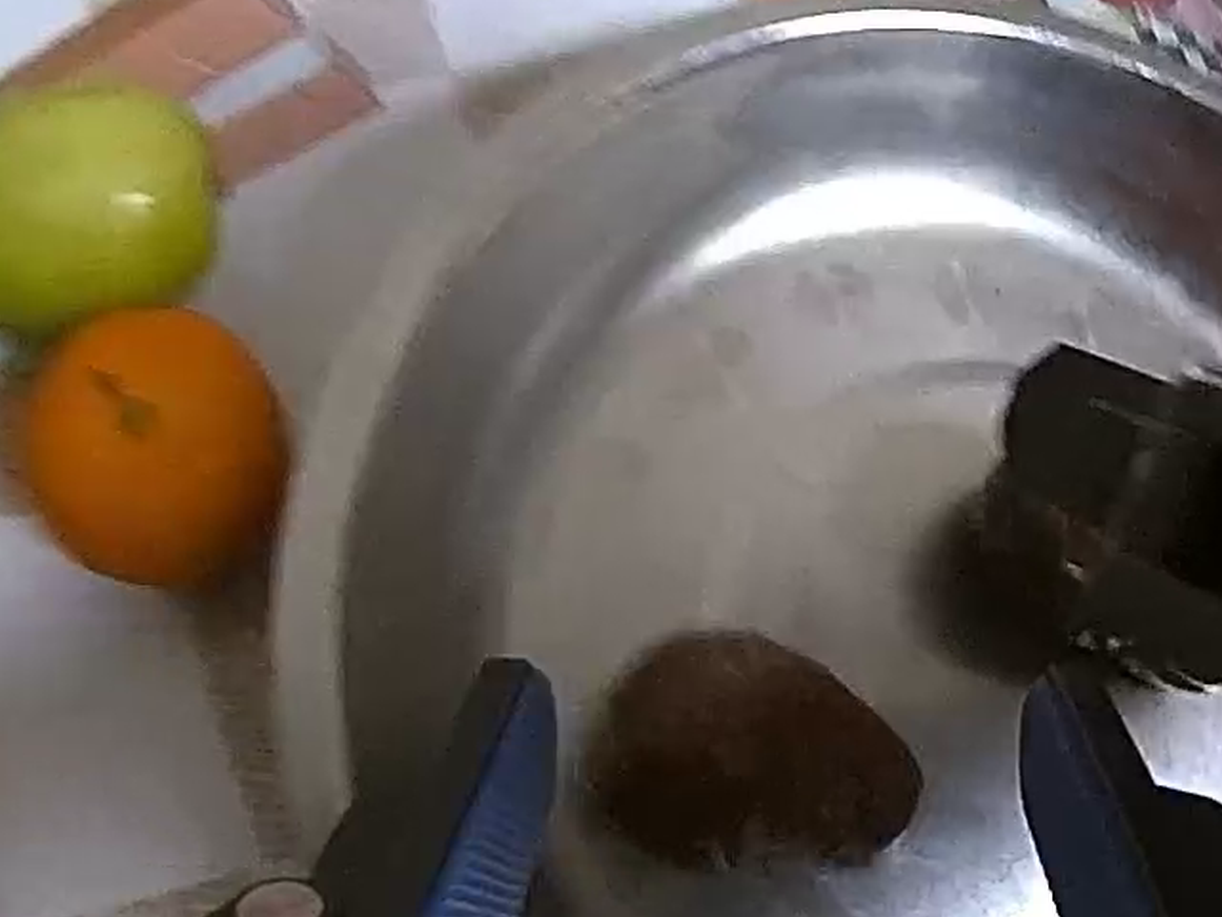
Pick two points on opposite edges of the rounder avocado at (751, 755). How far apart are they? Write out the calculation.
Physical size ≈ 3.2 cm
Edges: (747, 632), (755, 861)
Size in the image = √((755 - 747)² + (861 - 632)²) = 229 px
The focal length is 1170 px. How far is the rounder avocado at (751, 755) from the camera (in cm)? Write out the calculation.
Depth = focal length × physical size / size in the image = 1170 × 3.2 / 229 = 16.3 cm
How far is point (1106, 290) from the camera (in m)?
0.236
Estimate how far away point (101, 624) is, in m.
0.155
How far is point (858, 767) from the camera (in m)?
0.155
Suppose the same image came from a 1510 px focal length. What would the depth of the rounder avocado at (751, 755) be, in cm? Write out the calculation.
Depth = focal length × physical size / size in the image = 1510 × 3.2 / 229 = 21.1 cm
